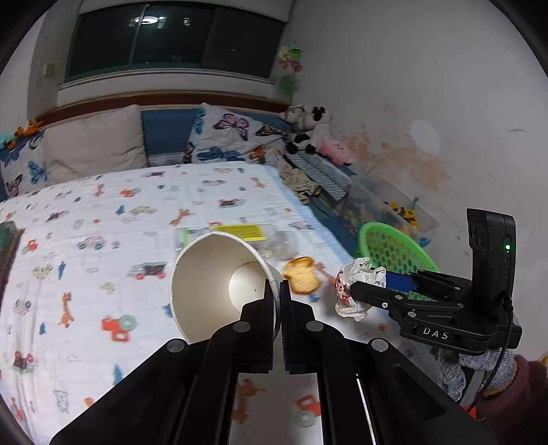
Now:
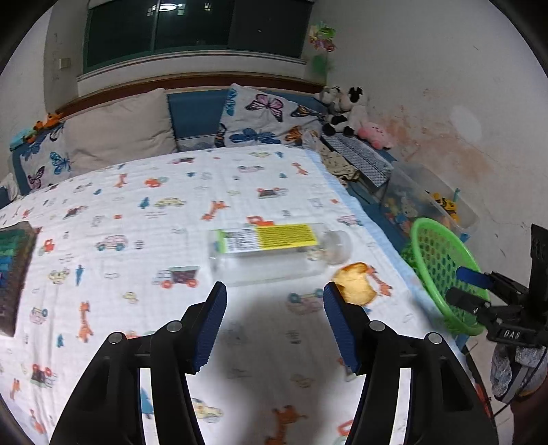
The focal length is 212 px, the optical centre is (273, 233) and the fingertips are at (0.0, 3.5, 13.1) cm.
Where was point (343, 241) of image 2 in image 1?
[290, 239]
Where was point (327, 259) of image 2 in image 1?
[277, 255]
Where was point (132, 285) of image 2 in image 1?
[109, 278]
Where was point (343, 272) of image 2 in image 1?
[291, 265]
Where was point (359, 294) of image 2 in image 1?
[307, 285]
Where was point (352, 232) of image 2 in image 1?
[303, 235]
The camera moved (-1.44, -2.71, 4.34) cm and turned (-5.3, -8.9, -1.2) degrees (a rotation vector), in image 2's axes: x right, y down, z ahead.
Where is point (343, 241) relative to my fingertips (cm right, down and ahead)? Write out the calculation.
Match in image 1: (290, 239)
Lens distortion: small
With the camera's turn undone = (290, 239) rotated by (5.3, 8.9, 1.2) degrees = (324, 220)
Parallax in y = 220 − 241 = -21 px
Pixels from centre = 220 − 233 = -13 px
Depth = (focal length × move down − pixels from centre × move ahead) ÷ parallax = (212 × (-2.71) − (-13) × 4.34) ÷ (-21) = (-574.52 − (-56.42)) ÷ (-21) = -518.1 ÷ (-21) = 24.7 cm
Right of the camera ≈ 8.6 cm
Down from the camera ≈ 1.0 cm
Offset = (right, down, depth) − fingertips = (8.6, 1.0, 24.7) − (0.0, 3.5, 13.1) = (8.6, -2.5, 11.6) cm
Between the fingers? no
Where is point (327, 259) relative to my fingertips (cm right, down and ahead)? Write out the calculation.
Match in image 1: (277, 255)
Lens distortion: small
With the camera's turn undone = (277, 255) rotated by (5.3, 8.9, 1.2) degrees = (310, 236)
Parallax in y = 236 − 259 = -23 px
Pixels from centre = 236 − 233 = 3 px
Depth = (focal length × move down − pixels from centre × move ahead) ÷ parallax = (212 × (-2.71) − 3 × 4.34) ÷ (-23) = (-574.52 − 13.02) ÷ (-23) = -587.54 ÷ (-23) = 25.5 cm
Right of the camera ≈ 6.8 cm
Down from the camera ≈ 3.3 cm
Offset = (right, down, depth) − fingertips = (6.8, 3.3, 25.5) − (0.0, 3.5, 13.1) = (6.8, -0.2, 12.4) cm
Between the fingers? no
